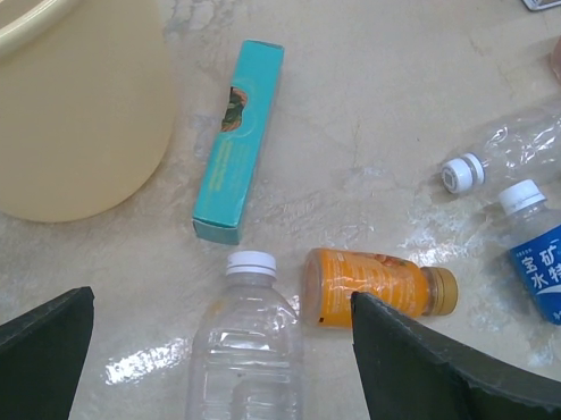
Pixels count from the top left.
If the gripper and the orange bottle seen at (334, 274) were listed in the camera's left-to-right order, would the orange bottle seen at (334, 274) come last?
yes
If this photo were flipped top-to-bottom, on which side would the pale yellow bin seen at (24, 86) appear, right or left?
left
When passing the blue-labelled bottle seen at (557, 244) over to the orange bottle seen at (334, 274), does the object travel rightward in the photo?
no
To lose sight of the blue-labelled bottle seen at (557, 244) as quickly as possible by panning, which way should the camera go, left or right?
left
